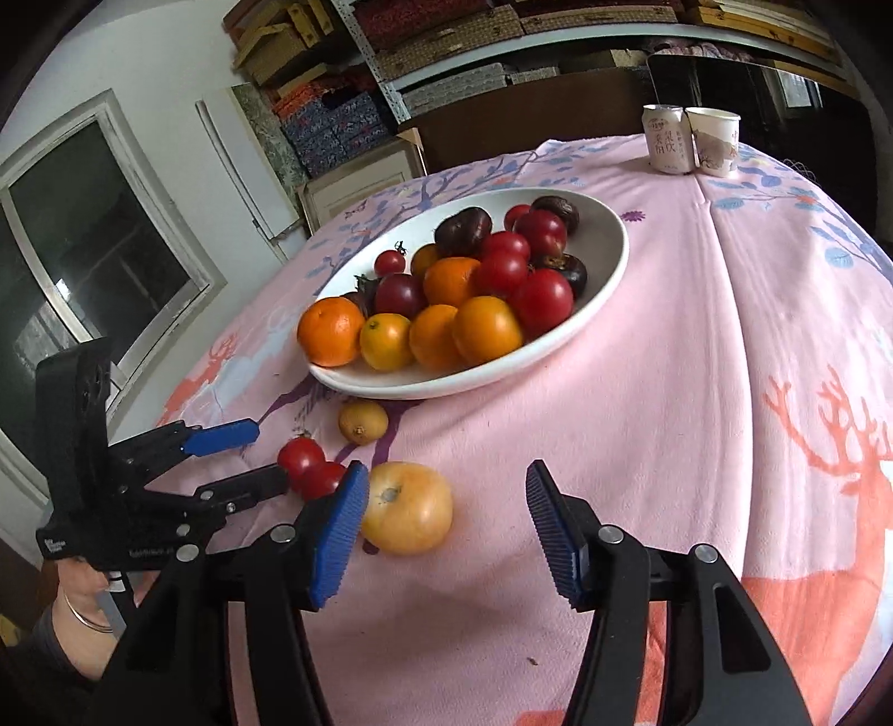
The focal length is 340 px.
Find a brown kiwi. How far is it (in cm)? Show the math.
Position in the image: (363, 420)
Endpoints: (337, 418), (388, 427)
Size in the image = sqrt((388 - 337)^2 + (427 - 418)^2) = 52 px
True size: about 3.0 cm
Depth = focal length * true size / size in the image = 340 * 3.0 / 52 = 19.6 cm
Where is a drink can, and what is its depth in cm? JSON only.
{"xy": [668, 138], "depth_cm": 27.2}
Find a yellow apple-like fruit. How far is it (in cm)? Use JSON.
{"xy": [408, 507], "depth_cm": 13.1}
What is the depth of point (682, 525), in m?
0.103
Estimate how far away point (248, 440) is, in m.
0.222
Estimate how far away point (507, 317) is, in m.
0.160
